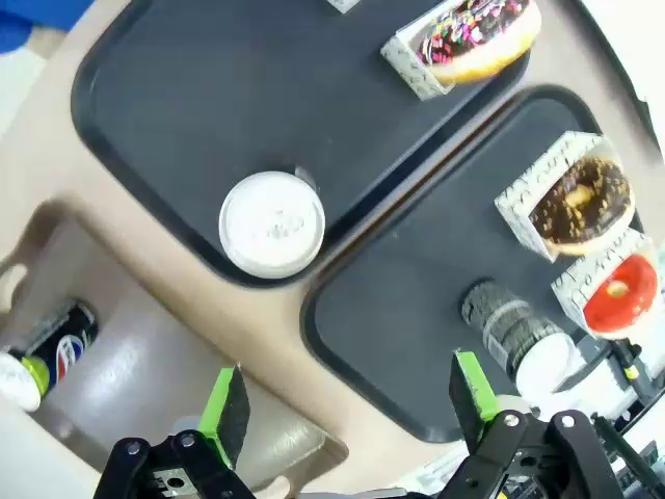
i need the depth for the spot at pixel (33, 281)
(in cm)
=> 29.3 centimeters
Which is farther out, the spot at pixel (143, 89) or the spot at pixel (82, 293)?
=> the spot at pixel (82, 293)
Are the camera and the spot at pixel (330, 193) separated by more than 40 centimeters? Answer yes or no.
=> no
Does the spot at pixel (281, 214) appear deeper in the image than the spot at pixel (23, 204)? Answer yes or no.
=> no
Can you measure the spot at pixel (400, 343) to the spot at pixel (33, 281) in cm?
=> 37.0 centimeters
